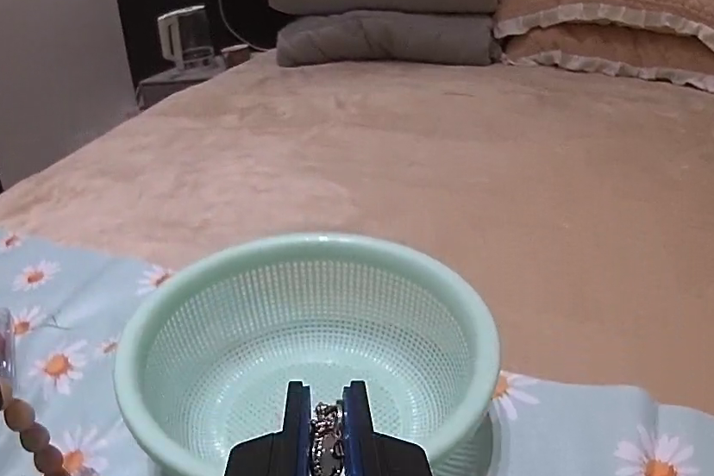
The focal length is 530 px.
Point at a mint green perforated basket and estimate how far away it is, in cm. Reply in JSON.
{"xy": [318, 310], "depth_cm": 38.4}
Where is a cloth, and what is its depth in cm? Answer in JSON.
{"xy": [361, 34], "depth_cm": 127.9}
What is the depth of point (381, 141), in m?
0.748
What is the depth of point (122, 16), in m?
2.108
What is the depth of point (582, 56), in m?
1.121
